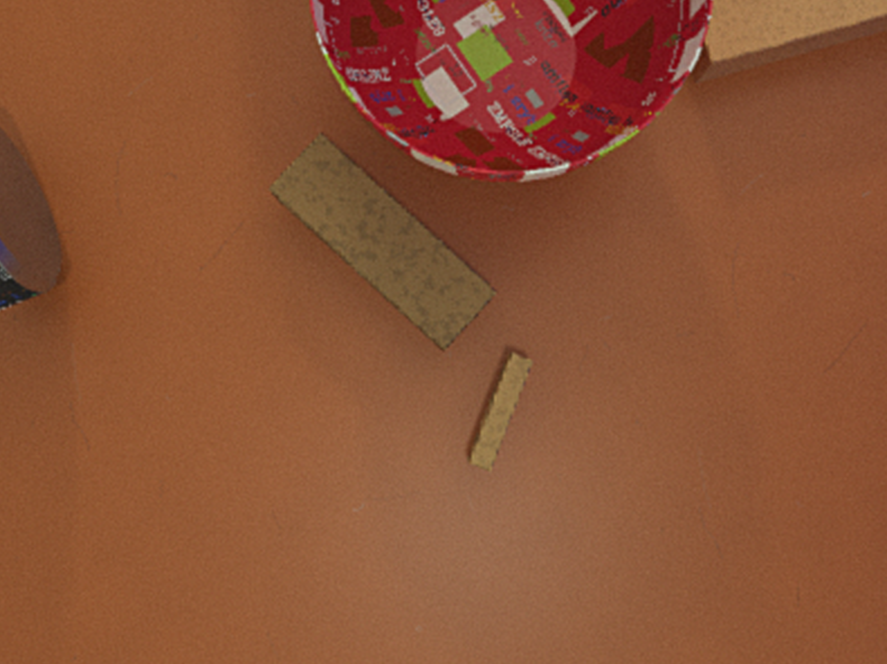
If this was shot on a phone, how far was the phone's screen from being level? roughly 4°
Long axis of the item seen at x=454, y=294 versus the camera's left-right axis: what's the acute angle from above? roughly 42°
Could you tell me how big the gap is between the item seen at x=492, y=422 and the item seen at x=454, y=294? roughly 22 millimeters
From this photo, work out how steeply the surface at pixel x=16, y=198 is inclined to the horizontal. roughly 90°
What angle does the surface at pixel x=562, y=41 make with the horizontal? roughly 2°
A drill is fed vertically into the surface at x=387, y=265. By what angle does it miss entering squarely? roughly 0°
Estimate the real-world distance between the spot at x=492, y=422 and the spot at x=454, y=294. roughly 57 millimeters
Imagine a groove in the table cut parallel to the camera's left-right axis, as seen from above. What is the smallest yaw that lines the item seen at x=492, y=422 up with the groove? roughly 69°
